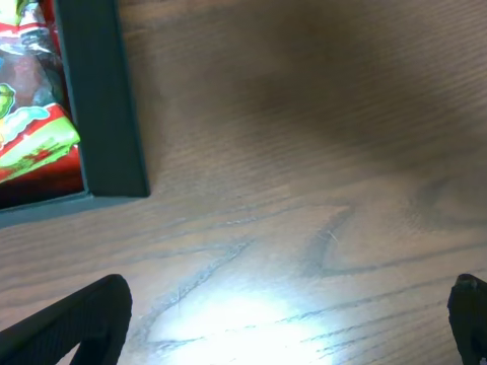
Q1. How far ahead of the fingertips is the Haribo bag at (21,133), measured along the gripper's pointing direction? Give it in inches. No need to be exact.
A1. Looks like 3 inches.

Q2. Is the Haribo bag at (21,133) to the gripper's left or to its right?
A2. Left, no doubt.

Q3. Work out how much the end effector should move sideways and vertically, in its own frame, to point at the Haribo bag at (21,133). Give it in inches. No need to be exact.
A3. Go 5 inches left and 1 inch up.

